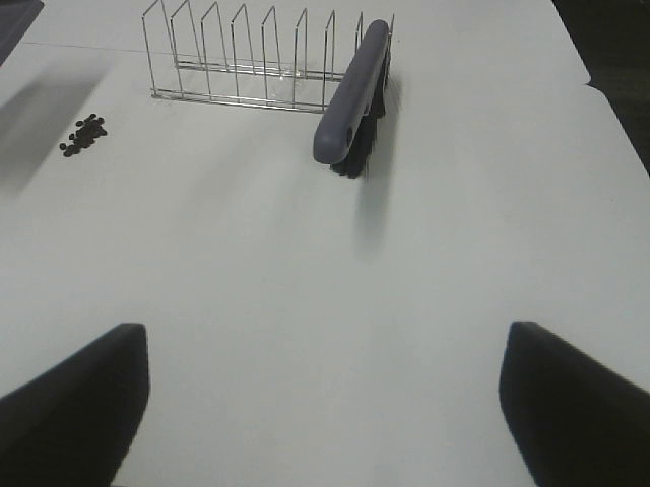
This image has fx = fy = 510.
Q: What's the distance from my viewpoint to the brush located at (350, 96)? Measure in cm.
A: around 43.8 centimeters
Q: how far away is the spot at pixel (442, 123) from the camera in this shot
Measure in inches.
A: around 25.2 inches
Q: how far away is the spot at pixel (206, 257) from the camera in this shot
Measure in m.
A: around 0.477 meters
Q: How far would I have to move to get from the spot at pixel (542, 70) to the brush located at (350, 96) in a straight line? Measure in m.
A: around 0.429 meters
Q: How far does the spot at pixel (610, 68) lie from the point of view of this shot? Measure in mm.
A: around 2554 millimeters
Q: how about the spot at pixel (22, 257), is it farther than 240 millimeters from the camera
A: yes
